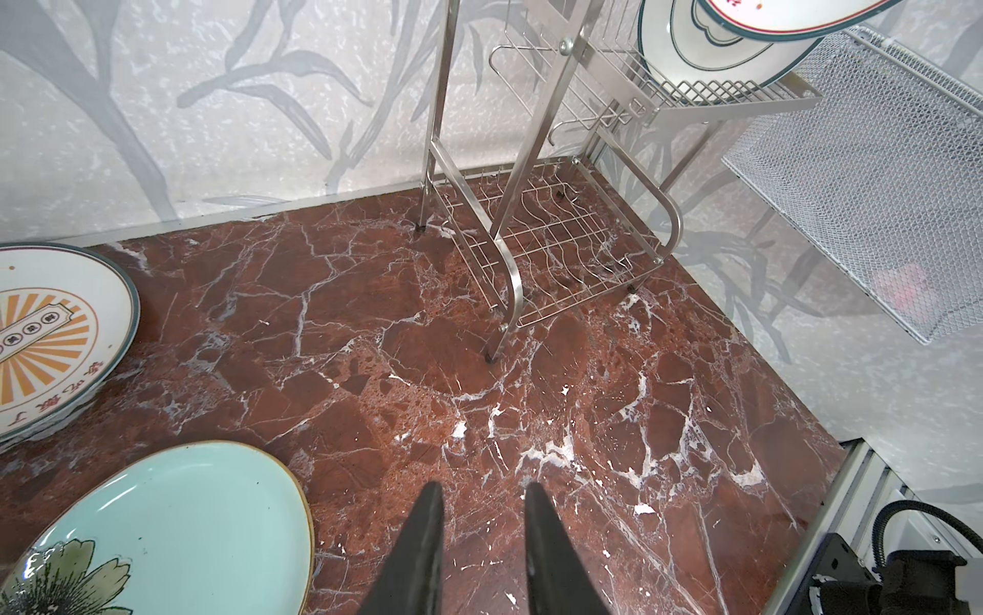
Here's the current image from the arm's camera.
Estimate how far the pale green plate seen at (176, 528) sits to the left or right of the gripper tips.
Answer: 26.1 centimetres to the left
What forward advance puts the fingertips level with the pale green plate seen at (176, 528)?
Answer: 11.6 centimetres
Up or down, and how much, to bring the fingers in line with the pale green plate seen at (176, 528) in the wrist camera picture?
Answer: 19.6 centimetres down
